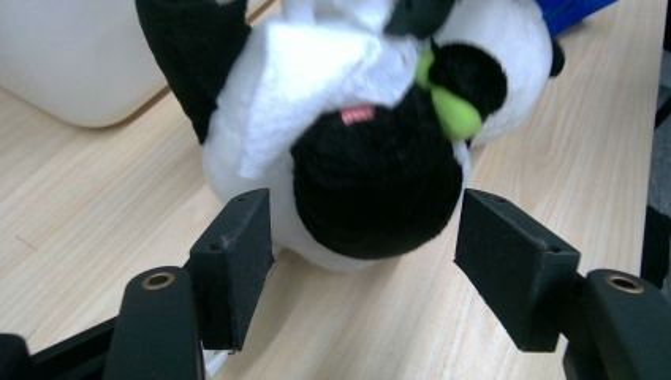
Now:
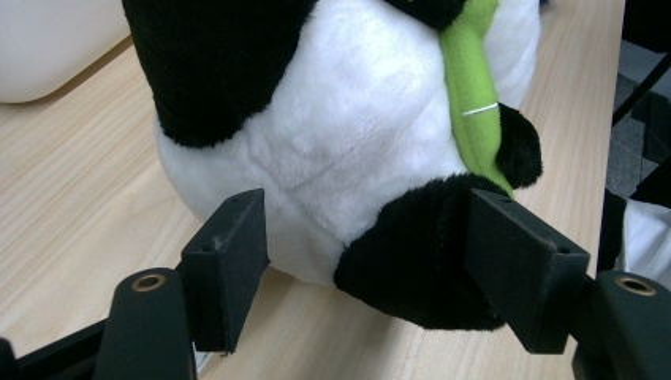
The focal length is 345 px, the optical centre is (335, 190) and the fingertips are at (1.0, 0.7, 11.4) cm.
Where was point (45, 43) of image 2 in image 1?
[124, 76]
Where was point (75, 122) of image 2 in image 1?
[144, 143]
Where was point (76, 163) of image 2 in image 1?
[145, 179]
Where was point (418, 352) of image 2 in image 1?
[456, 361]
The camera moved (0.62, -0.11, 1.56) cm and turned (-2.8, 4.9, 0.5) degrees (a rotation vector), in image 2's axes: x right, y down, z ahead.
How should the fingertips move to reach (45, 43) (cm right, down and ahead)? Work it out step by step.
In image 1: (124, 76)
Lens distortion: small
With the camera's turn undone = (124, 76) rotated by (2.8, -4.9, -0.5) degrees = (76, 52)
Disparity in x = 76 - 45 = 31 px
Pixels from centre = 76 - 335 = -259 px
Depth = (focal length · move right - pixels from centre · move ahead) / disparity = (345 · 0.62 - (-259) · 1.56) / 31 = (213.9 - (-404.04)) / 31 = 617.94 / 31 = 19.9 cm
Right of the camera ≈ -16.9 cm
Down from the camera ≈ -8.6 cm
From the fingertips = (right, down, depth) - fingertips = (-16.9, -8.6, 19.9) - (1.0, 0.7, 11.4) = (-17.9, -9.3, 8.5) cm
Between the fingers? no
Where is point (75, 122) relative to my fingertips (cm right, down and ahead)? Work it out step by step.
In image 1: (144, 143)
Lens distortion: small
With the camera's turn undone = (144, 143) rotated by (2.8, -4.9, -0.5) degrees = (101, 125)
Disparity in x = 101 - 75 = 26 px
Pixels from centre = 101 - 335 = -234 px
Depth = (focal length · move right - pixels from centre · move ahead) / disparity = (345 · 0.62 - (-234) · 1.56) / 26 = (213.9 - (-365.04)) / 26 = 578.94 / 26 = 22.3 cm
Right of the camera ≈ -17.0 cm
Down from the camera ≈ -4.4 cm
From the fingertips = (right, down, depth) - fingertips = (-17.0, -4.4, 22.3) - (1.0, 0.7, 11.4) = (-18.0, -5.1, 10.9) cm
Between the fingers? no
